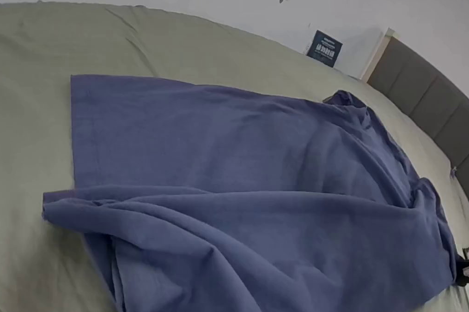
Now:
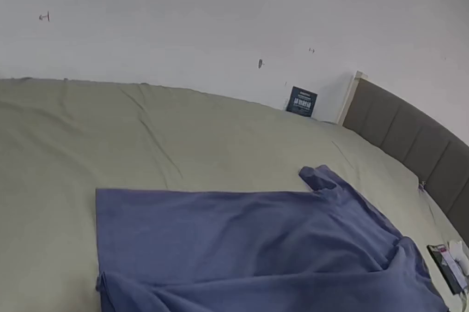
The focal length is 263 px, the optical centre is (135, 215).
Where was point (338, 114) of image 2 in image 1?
[363, 70]
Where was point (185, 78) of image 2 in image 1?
[190, 4]
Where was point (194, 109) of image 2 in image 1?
[203, 36]
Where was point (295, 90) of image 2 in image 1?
[318, 35]
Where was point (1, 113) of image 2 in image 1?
out of view
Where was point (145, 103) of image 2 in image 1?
[138, 24]
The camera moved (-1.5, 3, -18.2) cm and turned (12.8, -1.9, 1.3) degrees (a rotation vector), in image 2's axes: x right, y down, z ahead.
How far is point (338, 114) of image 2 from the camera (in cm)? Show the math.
In image 1: (363, 70)
Lens distortion: too large to triangulate
Estimated depth ≈ 114.0 cm
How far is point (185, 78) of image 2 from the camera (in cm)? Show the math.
In image 1: (190, 4)
Lens distortion: too large to triangulate
Estimated depth ≈ 106.1 cm
